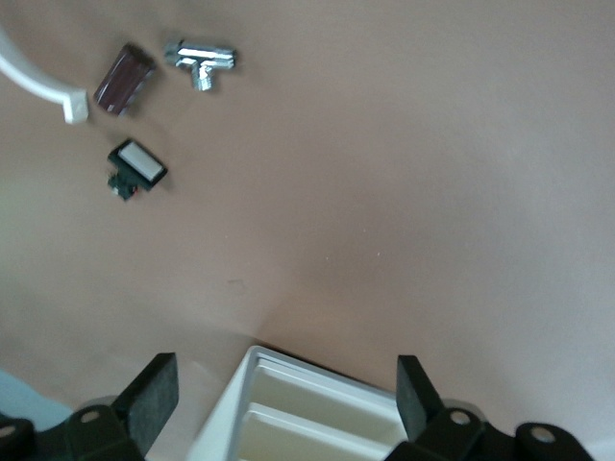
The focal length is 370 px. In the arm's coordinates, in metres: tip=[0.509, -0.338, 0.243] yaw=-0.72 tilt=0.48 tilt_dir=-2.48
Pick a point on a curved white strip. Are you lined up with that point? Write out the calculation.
Curved white strip: pixel (73, 98)
Where the gripper would land: (323, 165)
Error right in the image ≈ -0.234 m
Error up in the image ≈ 0.069 m
Image right, in the arm's axes = (cos(yaw), sin(yaw)) = (cos(-0.72), sin(-0.72)) = (0.752, -0.659)
Image up, in the arm's axes = (-sin(yaw), cos(yaw)) = (0.659, 0.752)
Move = error right × image right + error up × image up = -0.234 × (0.752, -0.659) + 0.069 × (0.659, 0.752) = (-0.130, 0.206) m
Goal = tip + move = (0.509, -0.338) + (-0.130, 0.206) = (0.379, -0.132) m
Length of the move = √((-0.130)² + 0.206²) = 0.244 m
Lined up (within 0.02 m)? 0.244 ≥ 0.02, so no
